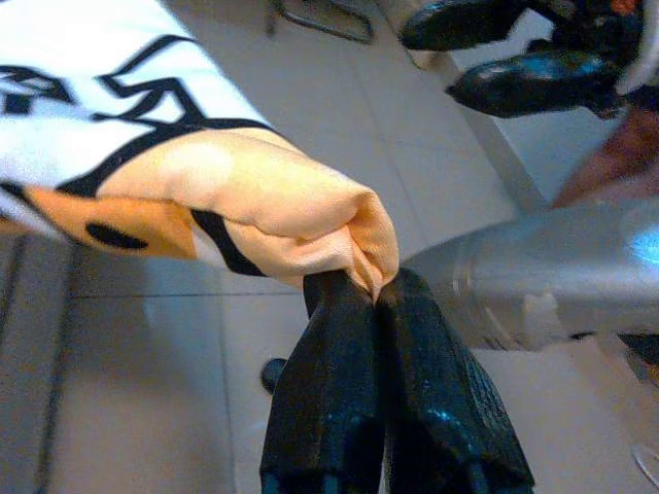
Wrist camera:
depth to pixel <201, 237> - 0.094 m
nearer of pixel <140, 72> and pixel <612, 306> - pixel <140, 72>
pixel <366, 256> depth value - 0.085 m
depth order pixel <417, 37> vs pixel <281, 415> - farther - pixel <417, 37>
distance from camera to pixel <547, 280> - 0.258 m
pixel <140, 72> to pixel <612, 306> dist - 0.262 m
